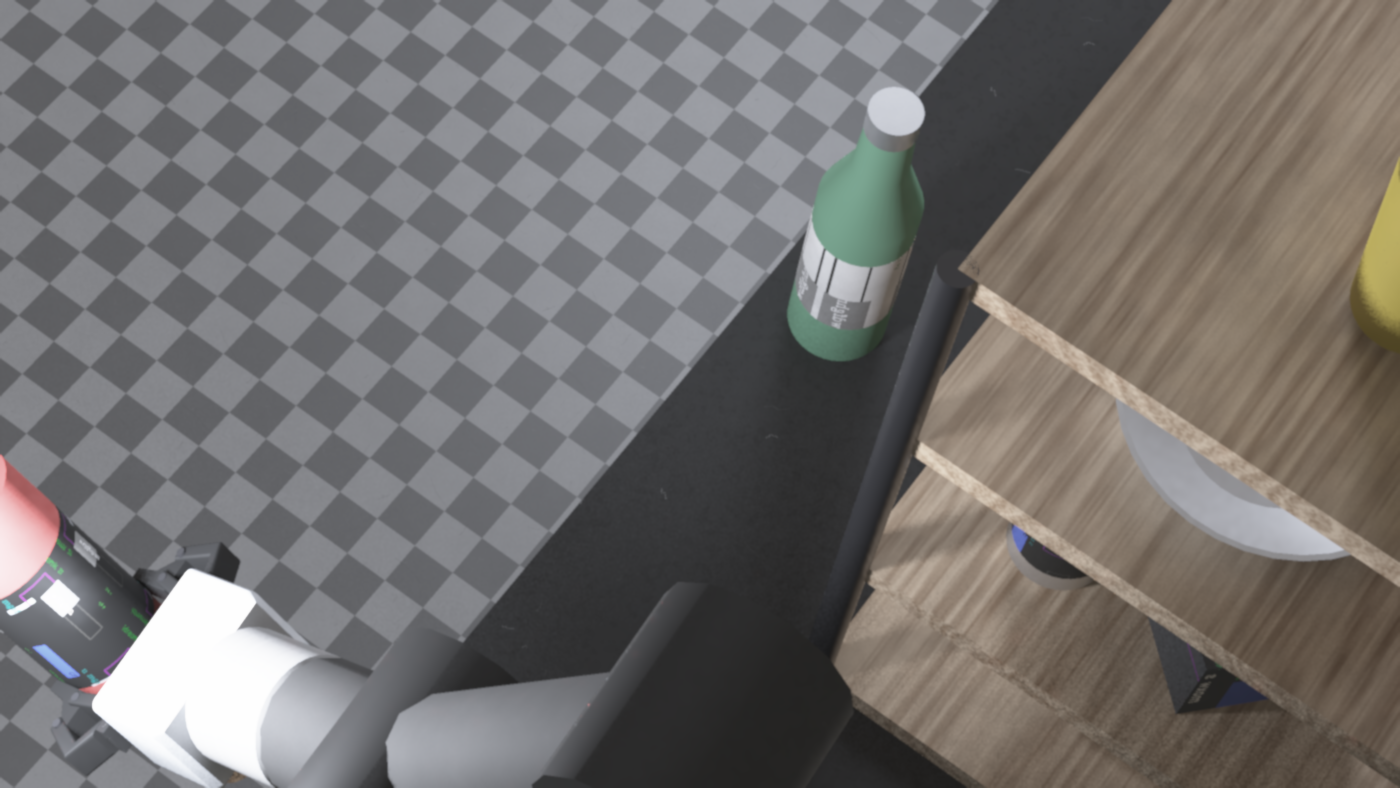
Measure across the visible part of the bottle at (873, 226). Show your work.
True size ≈ 5.8 cm
Edge pixels: (813, 209), (914, 238)
Size in pixels = √((914 − 813)² + (238 − 209)²) = 105 px
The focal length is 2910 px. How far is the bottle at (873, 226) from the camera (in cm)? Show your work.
Depth = focal length × true size / size in pixels = 2910 × 5.8 / 105 = 160.7 cm
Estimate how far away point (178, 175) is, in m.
2.587
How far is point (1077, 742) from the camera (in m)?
1.615
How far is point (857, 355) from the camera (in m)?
1.725
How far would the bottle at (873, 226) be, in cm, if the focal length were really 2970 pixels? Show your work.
Depth = focal length × true size / size in pixels = 2970 × 5.8 / 105 = 164.1 cm
